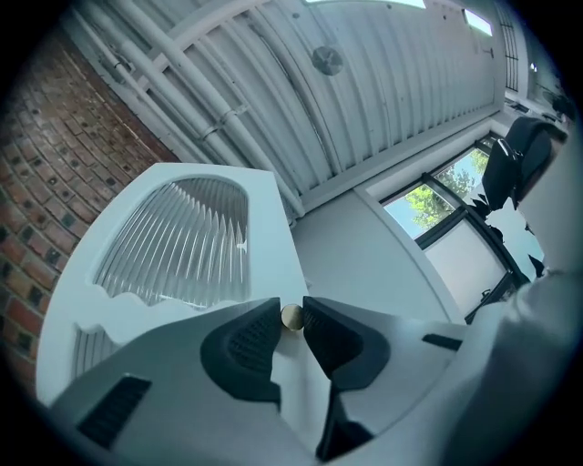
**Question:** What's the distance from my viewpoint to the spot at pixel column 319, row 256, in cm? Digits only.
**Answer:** 127.2

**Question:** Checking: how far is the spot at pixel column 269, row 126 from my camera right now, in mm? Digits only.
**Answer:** 1054

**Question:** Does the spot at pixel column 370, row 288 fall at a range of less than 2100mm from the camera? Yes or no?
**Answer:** yes

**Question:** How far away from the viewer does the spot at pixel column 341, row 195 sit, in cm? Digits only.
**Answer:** 152.5

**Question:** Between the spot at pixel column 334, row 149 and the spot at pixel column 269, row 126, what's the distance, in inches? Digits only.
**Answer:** 28.1

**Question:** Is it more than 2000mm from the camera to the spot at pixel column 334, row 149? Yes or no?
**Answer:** no

